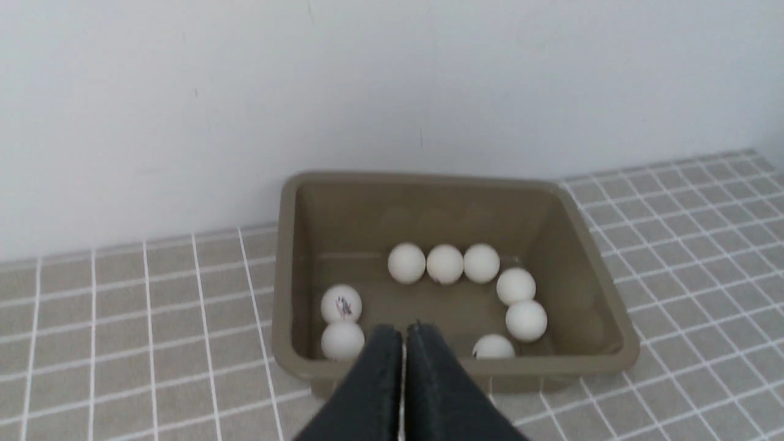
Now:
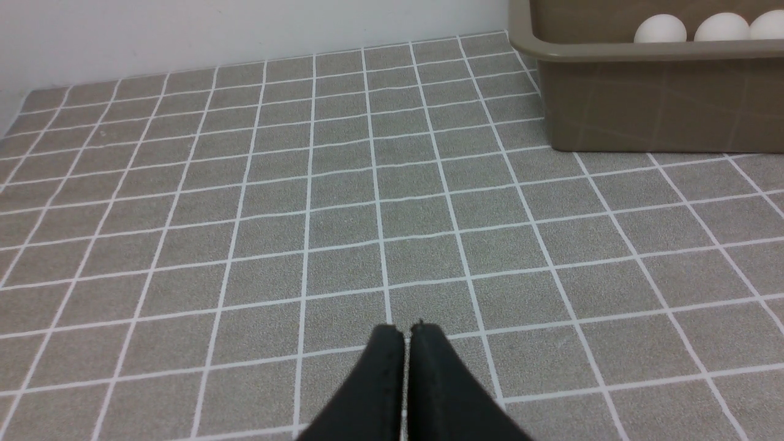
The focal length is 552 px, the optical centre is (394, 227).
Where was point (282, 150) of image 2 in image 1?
[59, 407]
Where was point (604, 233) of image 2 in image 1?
out of view
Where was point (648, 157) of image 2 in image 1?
hidden
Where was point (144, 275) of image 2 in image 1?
out of view
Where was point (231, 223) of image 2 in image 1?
out of view
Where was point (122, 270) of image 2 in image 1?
out of view
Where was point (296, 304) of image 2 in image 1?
out of view
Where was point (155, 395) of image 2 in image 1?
out of view
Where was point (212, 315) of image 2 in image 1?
out of view
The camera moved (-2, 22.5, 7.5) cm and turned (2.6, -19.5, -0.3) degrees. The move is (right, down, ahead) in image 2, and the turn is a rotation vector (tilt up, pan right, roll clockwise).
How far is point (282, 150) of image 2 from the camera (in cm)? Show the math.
Match in image 1: (59, 407)
Lens distortion: small
Corrected for the turn = (59, 407) rotated by (-2.6, 19.5, 0.3) degrees = (275, 409)
Disparity in y = 409 - 150 = 259 px
Pixels from centre = 409 - 227 = 182 px
Depth = (focal length * move down - pixels from centre * move ahead) / disparity = (552 * 22.5 - 182 * 7.5) / 259 = (12420 - 1365) / 259 = 11055 / 259 = 42.7 cm
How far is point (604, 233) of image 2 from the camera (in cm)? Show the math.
Match in image 1: out of view, so can't triangulate
Depth by eye ~ 33.2 cm
